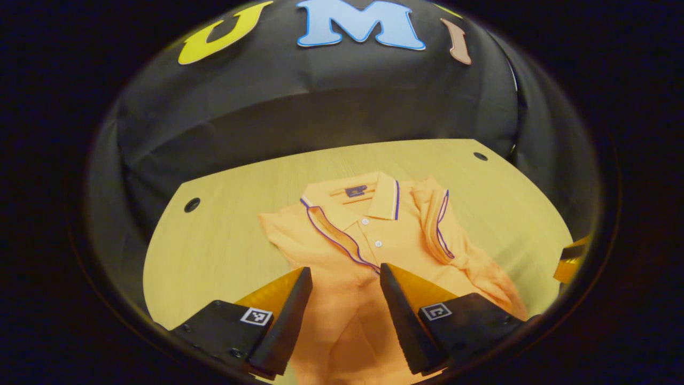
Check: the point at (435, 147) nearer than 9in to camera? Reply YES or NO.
NO
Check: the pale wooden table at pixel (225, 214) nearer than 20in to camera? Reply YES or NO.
YES
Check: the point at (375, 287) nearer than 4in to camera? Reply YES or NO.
NO
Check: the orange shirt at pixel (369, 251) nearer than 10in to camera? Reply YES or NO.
YES
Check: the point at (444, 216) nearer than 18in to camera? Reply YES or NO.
YES
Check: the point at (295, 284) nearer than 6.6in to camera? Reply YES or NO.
YES
